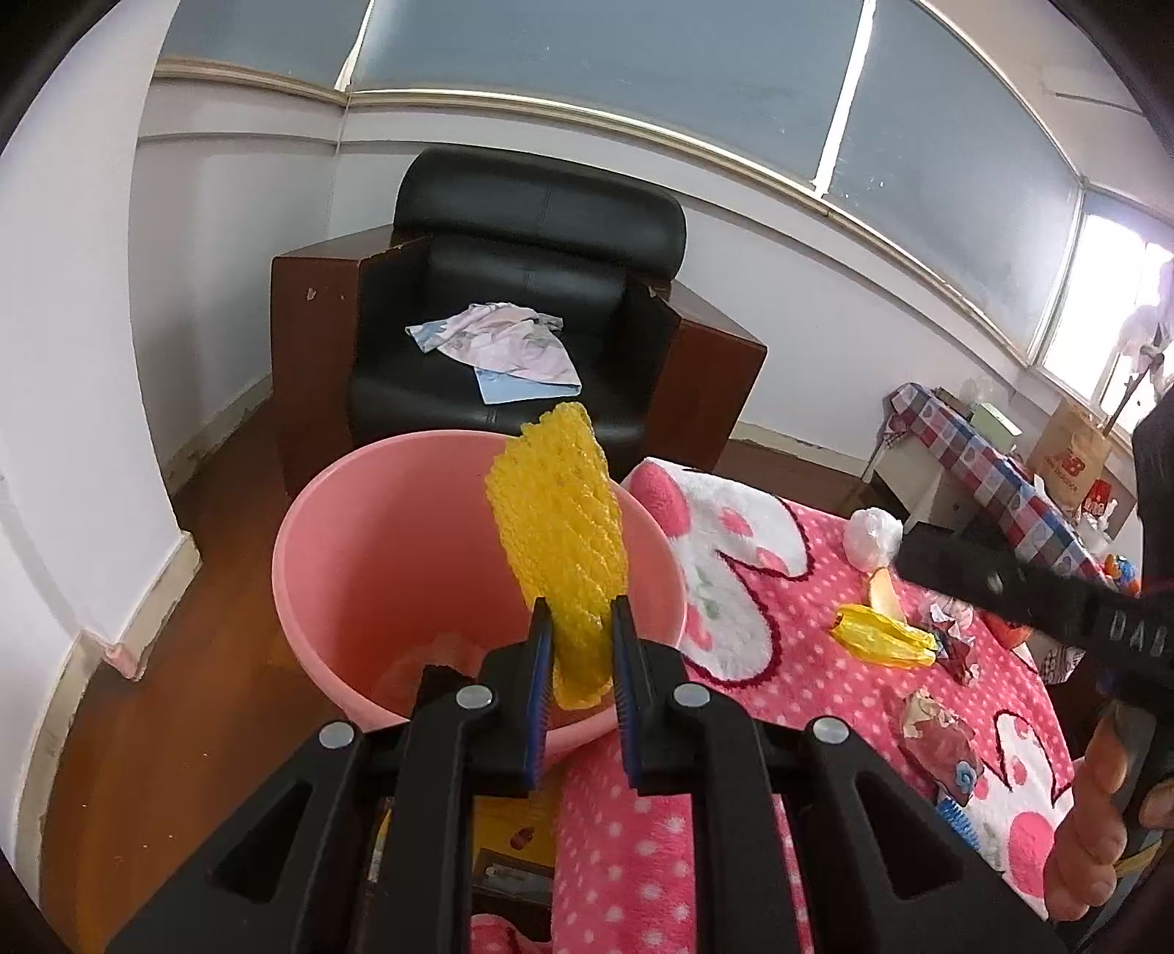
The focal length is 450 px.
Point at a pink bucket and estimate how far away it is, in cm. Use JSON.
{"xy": [393, 577], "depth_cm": 31.4}
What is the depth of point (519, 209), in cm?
102.5
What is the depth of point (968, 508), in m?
1.50
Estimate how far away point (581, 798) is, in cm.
21.9
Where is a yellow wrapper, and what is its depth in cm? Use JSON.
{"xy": [548, 488], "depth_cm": 12.4}
